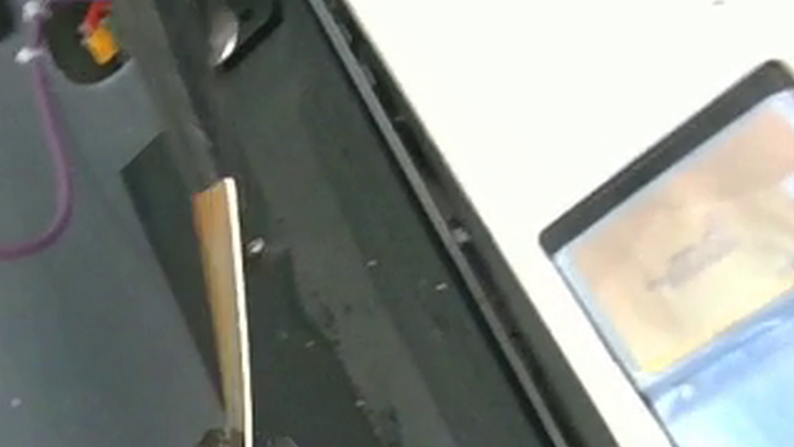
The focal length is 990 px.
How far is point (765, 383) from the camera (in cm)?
32.7
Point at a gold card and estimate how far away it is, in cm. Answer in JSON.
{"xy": [752, 218], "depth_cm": 33.3}
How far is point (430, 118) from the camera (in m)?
0.414
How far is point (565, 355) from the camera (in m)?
0.380
